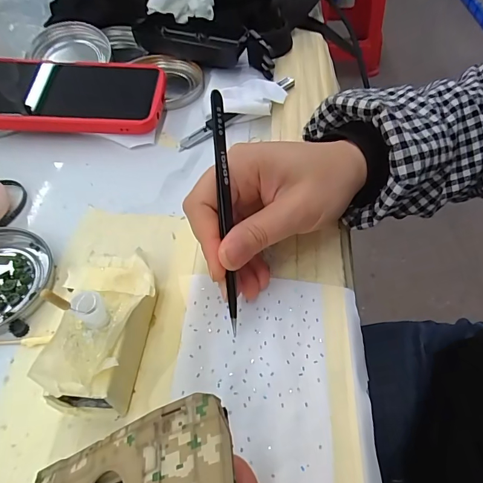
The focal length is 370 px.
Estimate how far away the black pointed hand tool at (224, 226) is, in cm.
20.9
